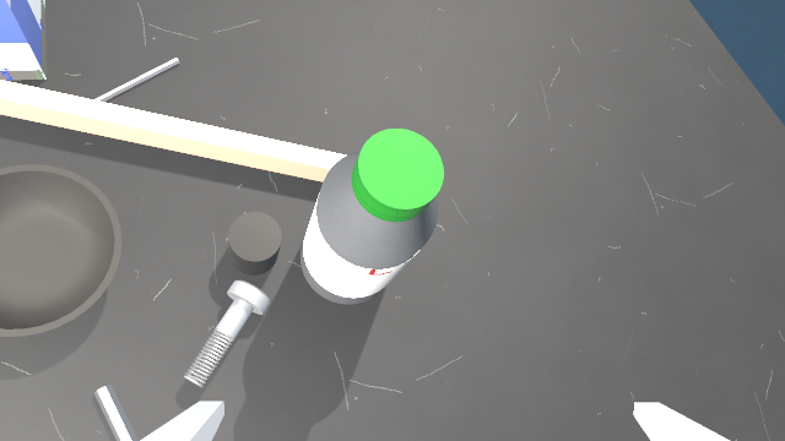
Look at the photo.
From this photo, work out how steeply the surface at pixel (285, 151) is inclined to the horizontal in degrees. 0 deg
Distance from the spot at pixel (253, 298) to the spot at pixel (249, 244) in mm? 24 millimeters
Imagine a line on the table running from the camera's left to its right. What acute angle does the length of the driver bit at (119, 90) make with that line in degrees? 40 deg
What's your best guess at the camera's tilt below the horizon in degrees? 66 deg
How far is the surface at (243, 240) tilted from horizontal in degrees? 0 deg
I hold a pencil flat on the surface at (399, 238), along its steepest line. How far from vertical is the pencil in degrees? 25 deg
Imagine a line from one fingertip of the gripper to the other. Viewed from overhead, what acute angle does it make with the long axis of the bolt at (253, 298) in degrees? 62 deg
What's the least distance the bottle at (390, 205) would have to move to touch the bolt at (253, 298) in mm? 21 millimeters
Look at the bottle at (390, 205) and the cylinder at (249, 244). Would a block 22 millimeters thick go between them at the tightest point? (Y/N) N
